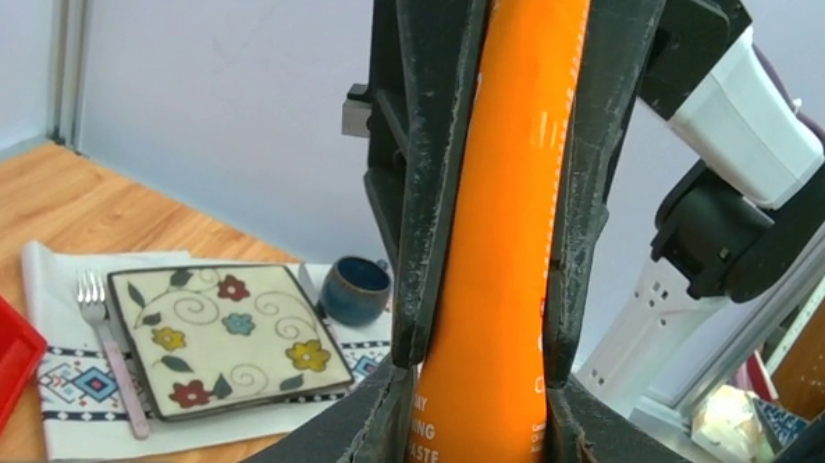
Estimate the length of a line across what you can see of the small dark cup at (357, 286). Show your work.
True size ≈ 8.9 cm
Edge pixels: (342, 321), (369, 260)
Size in pixels = √((369 - 342)² + (321 - 260)²) = 67 px
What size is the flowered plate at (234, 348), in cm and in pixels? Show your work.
True size ≈ 20.3 cm
Edge pixels: (133, 349), (313, 313)
Size in pixels = √((313 - 133)² + (349 - 313)²) = 184 px
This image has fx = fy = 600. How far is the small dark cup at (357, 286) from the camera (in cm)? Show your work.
Depth = focal length × true size / size in pixels = 600 × 8.9 / 67 = 79.7 cm
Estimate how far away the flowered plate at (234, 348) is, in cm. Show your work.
Depth = focal length × true size / size in pixels = 600 × 20.3 / 184 = 66.2 cm
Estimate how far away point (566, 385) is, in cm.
11.2
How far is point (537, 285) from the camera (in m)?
0.099
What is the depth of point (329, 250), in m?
0.916
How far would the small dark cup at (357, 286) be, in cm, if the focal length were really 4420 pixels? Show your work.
Depth = focal length × true size / size in pixels = 4420 × 8.9 / 67 = 587.1 cm
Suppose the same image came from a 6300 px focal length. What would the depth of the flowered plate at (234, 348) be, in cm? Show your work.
Depth = focal length × true size / size in pixels = 6300 × 20.3 / 184 = 695.1 cm
